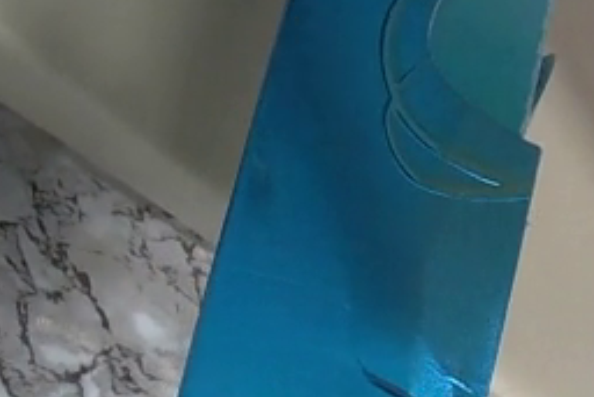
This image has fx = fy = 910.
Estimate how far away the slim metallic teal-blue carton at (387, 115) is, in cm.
12.7
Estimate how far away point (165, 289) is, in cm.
19.7
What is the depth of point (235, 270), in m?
0.118
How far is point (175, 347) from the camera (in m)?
0.201
